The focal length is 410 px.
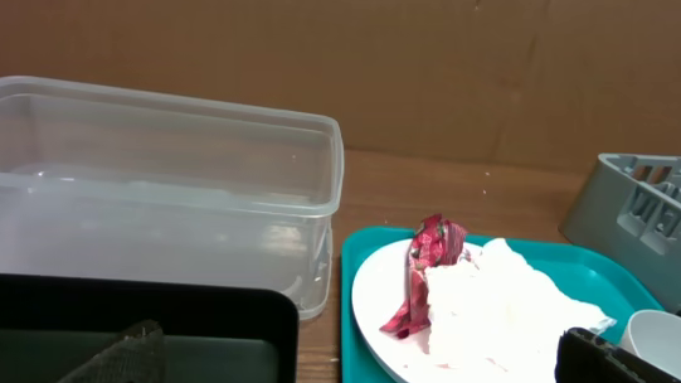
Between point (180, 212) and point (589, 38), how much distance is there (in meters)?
0.59

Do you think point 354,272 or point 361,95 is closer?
point 354,272

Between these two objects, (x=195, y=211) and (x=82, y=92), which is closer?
(x=195, y=211)

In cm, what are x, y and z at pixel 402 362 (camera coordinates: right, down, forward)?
(4.4, 12.1, 28.5)

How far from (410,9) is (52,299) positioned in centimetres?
49.0

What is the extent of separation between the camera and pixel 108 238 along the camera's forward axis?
0.29 meters

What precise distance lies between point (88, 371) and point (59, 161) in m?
0.45

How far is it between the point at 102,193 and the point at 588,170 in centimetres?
70.6

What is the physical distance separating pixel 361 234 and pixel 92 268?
0.22 meters

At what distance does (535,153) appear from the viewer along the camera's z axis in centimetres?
65.1

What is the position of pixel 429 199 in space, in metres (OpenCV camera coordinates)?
(0.114, 0.010, 0.516)

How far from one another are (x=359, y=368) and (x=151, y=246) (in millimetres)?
170

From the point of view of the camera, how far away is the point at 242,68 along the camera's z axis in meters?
0.56

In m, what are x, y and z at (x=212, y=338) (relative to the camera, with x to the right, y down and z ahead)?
(-0.091, 0.104, 0.293)

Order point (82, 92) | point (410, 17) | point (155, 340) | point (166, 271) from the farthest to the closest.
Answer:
point (410, 17), point (82, 92), point (166, 271), point (155, 340)

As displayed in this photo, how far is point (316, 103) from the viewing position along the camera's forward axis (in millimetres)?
590

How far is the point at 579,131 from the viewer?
63.7 cm

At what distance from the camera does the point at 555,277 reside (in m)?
0.40

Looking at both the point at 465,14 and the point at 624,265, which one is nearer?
the point at 624,265

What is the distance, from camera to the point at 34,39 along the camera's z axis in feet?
1.75

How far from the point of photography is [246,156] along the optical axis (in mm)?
440

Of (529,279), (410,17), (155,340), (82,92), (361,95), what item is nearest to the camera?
(155,340)

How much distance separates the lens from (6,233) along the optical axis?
0.29 metres
